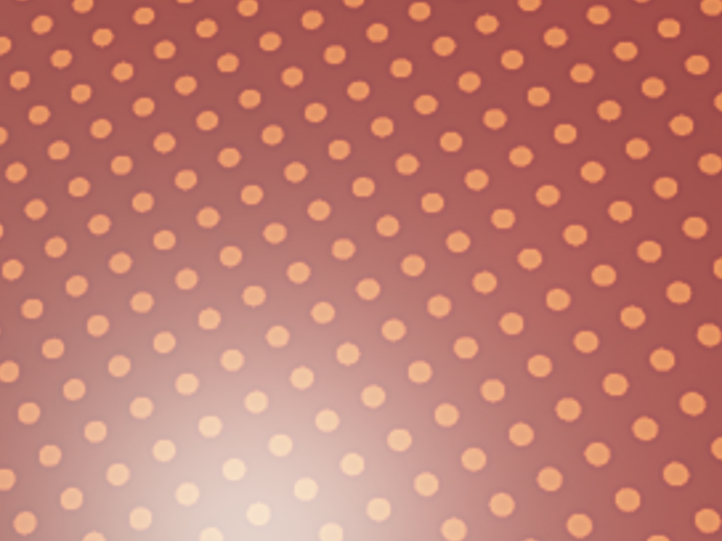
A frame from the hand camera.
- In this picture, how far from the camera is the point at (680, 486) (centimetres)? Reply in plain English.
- Looking through the camera, the point at (680, 486) is about 31 centimetres away.
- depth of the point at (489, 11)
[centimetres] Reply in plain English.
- The z-distance from the camera to the point at (489, 11) is 36 centimetres.
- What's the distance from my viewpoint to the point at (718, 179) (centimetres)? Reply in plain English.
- The point at (718, 179) is at a depth of 34 centimetres.
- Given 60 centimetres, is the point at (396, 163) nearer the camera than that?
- yes
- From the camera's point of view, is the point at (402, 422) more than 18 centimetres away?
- yes
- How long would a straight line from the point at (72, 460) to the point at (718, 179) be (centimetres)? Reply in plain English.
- The point at (718, 179) lies at a distance from the point at (72, 460) of about 15 centimetres.
